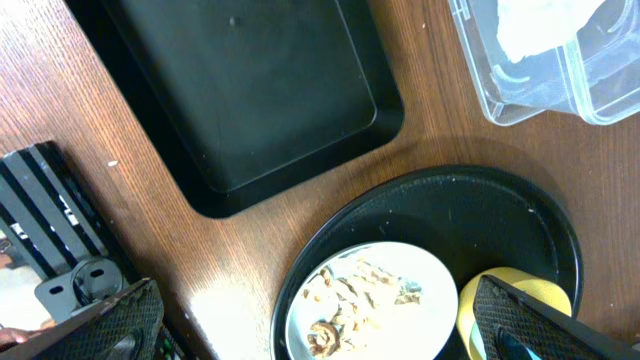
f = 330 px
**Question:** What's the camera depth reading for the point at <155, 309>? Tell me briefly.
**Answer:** 9.3 centimeters or so.

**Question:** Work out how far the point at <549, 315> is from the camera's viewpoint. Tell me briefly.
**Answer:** Maybe 6.8 centimeters.

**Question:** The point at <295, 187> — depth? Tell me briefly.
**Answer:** It's about 30.7 centimeters away.

